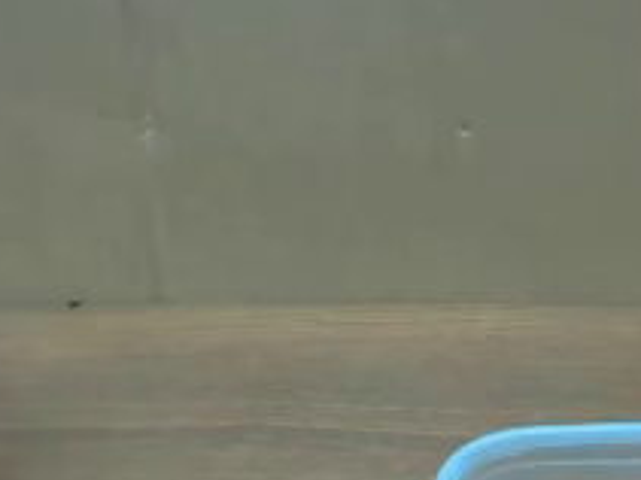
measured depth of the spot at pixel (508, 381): 52.5 cm
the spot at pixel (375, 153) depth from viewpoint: 59.9 cm
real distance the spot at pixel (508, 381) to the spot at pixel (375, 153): 16.2 cm
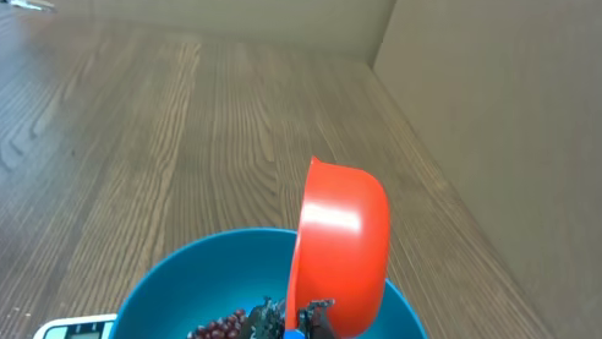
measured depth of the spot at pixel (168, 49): 77.5 cm
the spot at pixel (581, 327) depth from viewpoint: 34.8 cm
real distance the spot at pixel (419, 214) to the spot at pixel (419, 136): 22.1 cm
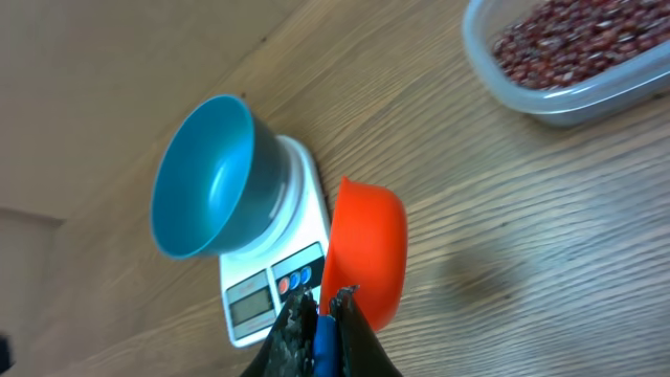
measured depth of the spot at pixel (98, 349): 56.2 cm
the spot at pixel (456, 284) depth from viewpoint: 25.8 cm
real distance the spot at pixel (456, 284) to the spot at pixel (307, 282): 13.5 cm
